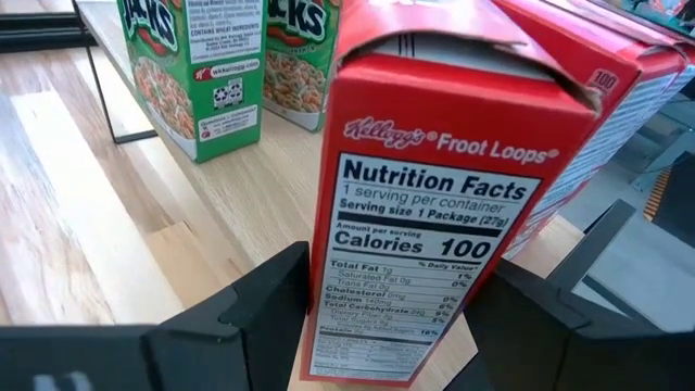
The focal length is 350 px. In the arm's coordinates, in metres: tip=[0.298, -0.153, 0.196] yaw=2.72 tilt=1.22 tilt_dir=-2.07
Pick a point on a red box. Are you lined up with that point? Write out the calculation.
Red box: at (623, 59)
Going straight down, the gripper lands at: (386, 257)
Error right in the picture ≈ 0.051 m
Error up in the picture ≈ 0.025 m
Picture right, in the arm's axes = (cos(yaw), sin(yaw)) = (cos(2.72), sin(2.72)) = (-0.912, 0.409)
Picture up, in the arm's axes = (-sin(yaw), cos(yaw)) = (-0.409, -0.912)
Move = error right × picture right + error up × picture up = 0.051 × (-0.912, 0.409) + 0.025 × (-0.409, -0.912) = (-0.057, -0.002) m
Target = tip + move = (0.298, -0.153) + (-0.057, -0.002) = (0.241, -0.155) m
Distance to move = √((-0.057)² + (-0.002)²) = 0.057 m
Lined up (within 0.02 m)? 0.057 ≥ 0.02, so no
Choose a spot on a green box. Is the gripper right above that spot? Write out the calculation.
Green box: at (302, 20)
Going straight down, the gripper lands at: (386, 257)
Error right in the picture ≈ -0.045 m
Error up in the picture ≈ 0.149 m
Picture right, in the arm's axes = (cos(yaw), sin(yaw)) = (cos(2.72), sin(2.72)) = (-0.912, 0.409)
Picture up, in the arm's axes = (-sin(yaw), cos(yaw)) = (-0.409, -0.912)
Move = error right × picture right + error up × picture up = -0.045 × (-0.912, 0.409) + 0.149 × (-0.409, -0.912) = (-0.020, -0.154) m
Target = tip + move = (0.298, -0.153) + (-0.020, -0.154) = (0.278, -0.307) m
Distance to move = √((-0.020)² + (-0.154)²) = 0.155 m
Lined up (within 0.02 m)? 0.155 ≥ 0.02, so no
